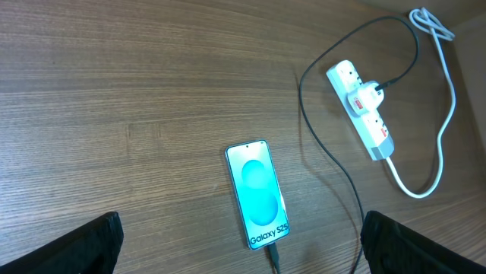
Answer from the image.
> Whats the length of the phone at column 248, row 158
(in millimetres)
It comes to about 146 millimeters.
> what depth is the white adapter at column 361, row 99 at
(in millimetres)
The depth is 437 millimeters.
